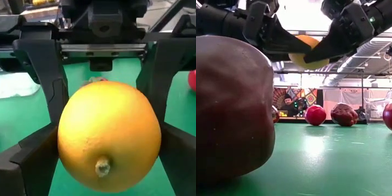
how far to the yellow-orange lemon seen at (109, 136) from the fingertips 3.5 centimeters.
